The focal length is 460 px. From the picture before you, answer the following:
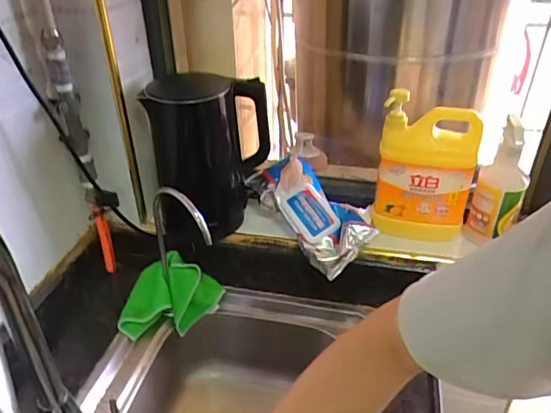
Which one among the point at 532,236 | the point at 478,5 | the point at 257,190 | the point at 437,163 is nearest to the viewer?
the point at 532,236

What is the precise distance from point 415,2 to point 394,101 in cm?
38.9

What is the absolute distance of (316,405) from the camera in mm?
359

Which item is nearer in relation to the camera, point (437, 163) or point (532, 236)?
point (532, 236)

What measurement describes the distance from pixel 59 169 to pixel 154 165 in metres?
0.154

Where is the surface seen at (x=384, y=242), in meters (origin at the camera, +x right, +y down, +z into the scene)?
(0.190, 0.062, 0.806)

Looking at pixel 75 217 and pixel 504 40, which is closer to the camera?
pixel 75 217

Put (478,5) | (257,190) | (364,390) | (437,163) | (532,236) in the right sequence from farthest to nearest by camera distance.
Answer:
(478,5)
(257,190)
(437,163)
(364,390)
(532,236)

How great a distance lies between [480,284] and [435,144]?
479 millimetres

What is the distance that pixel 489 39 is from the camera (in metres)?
1.021

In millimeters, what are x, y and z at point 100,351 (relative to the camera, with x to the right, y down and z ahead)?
(-263, 219, 692)

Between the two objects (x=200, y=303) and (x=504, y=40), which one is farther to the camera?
(x=504, y=40)

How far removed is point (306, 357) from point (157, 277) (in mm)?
289

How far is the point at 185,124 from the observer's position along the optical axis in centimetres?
77.0

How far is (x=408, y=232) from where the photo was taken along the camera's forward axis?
0.809 meters

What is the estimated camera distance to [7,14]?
2.082 ft

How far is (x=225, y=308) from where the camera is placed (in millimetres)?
791

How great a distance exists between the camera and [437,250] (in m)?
0.809

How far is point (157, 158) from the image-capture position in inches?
31.89

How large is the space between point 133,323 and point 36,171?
0.922ft

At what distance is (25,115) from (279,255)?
459 millimetres

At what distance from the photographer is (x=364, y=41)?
1343mm

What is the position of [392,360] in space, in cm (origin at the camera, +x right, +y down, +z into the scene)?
(9.1, 11.9, 35.6)
